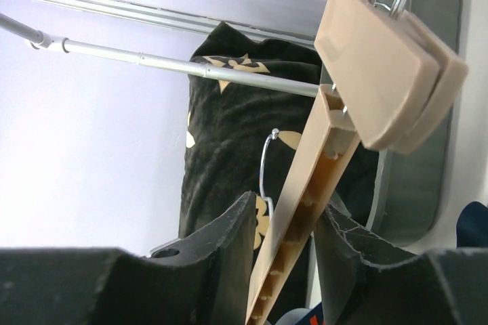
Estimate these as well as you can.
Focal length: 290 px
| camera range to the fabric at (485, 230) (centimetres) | 16.7 |
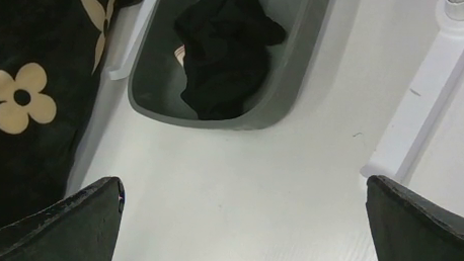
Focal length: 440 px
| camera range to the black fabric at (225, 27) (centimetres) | 54.1 |
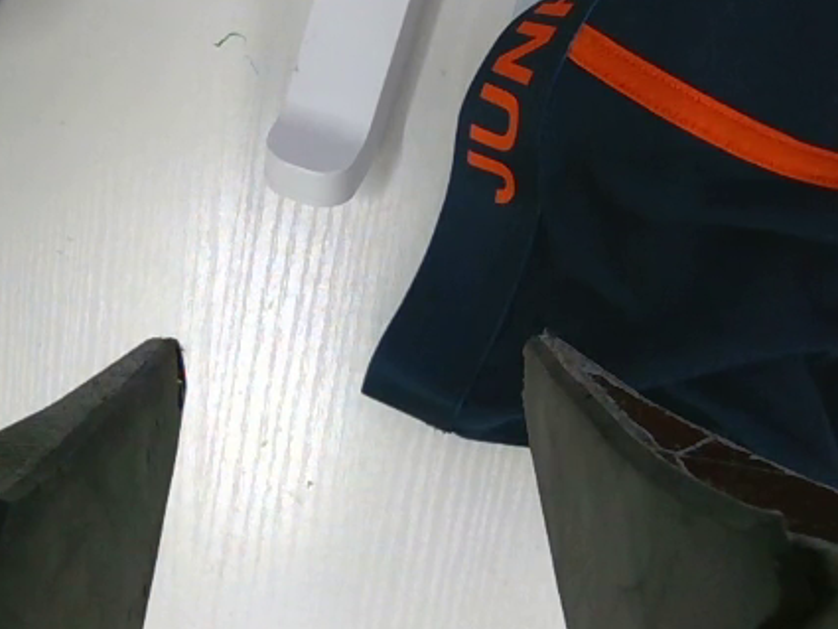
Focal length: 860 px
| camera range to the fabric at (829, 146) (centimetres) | 21.5 |
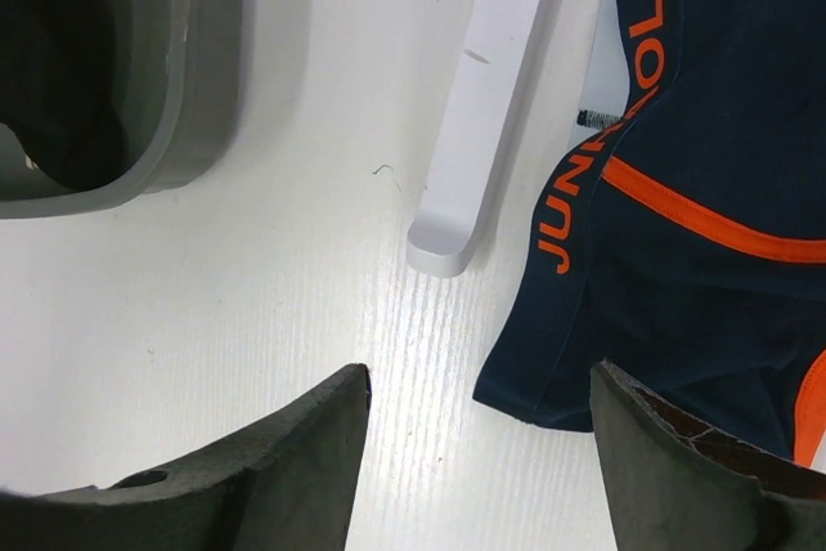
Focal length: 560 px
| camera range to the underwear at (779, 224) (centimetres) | 21.7 |
